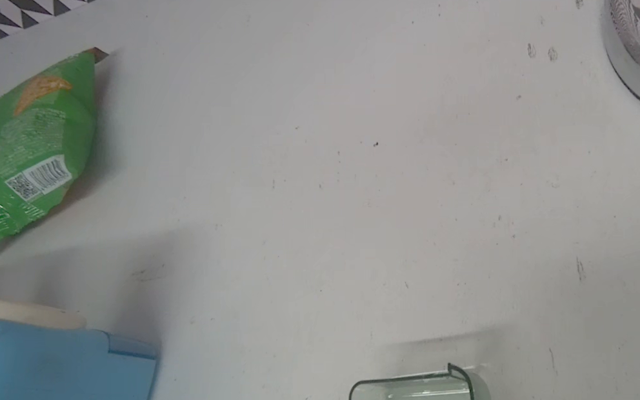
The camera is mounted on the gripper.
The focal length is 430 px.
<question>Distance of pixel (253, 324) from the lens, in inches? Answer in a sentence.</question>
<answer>Along the camera's viewing axis, pixel (253, 324) is 10.1 in out.</answer>
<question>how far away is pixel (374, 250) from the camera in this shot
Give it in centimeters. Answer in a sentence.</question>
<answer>Pixel (374, 250) appears at a camera distance of 23.3 cm.</answer>
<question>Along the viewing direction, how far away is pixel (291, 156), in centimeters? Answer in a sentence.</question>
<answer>Pixel (291, 156) appears at a camera distance of 29.7 cm.</answer>
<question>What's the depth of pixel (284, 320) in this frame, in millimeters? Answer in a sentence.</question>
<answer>The camera sees pixel (284, 320) at a depth of 246 mm.</answer>
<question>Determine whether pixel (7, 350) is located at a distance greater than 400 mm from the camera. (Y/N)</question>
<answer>N.</answer>
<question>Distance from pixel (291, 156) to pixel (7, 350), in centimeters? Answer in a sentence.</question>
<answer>The vector from pixel (7, 350) to pixel (291, 156) has a length of 16.3 cm.</answer>
